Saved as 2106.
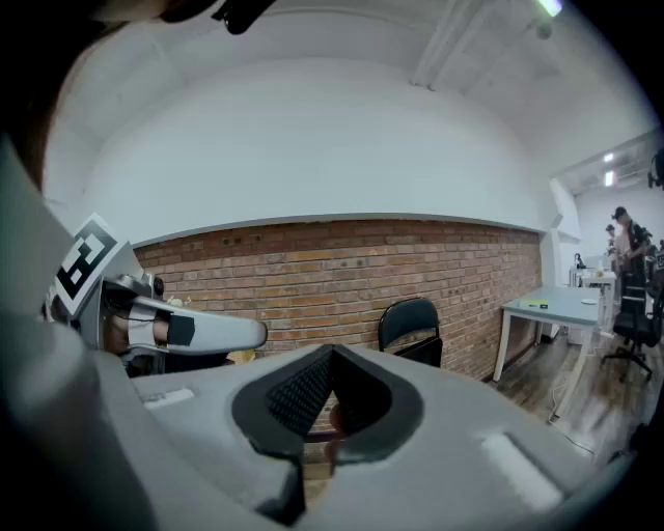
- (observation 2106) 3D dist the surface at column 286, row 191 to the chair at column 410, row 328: 93 centimeters.
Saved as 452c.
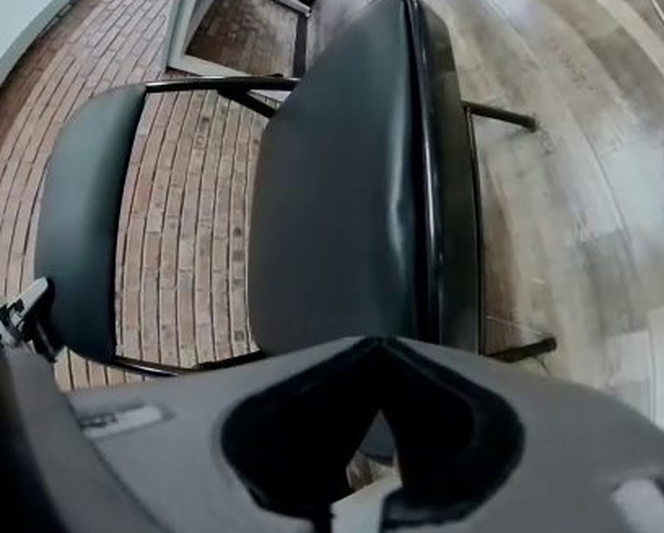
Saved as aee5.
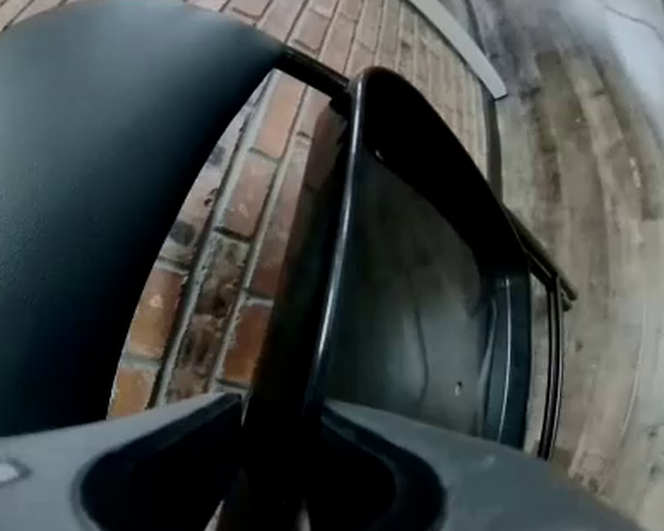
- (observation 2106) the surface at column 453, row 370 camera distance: 87 centimeters.
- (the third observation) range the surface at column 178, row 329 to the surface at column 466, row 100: 98 centimeters.
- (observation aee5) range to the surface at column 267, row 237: 33 centimeters.
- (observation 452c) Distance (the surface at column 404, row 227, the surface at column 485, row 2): 78 centimeters.
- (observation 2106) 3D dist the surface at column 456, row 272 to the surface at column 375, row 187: 76 centimeters.
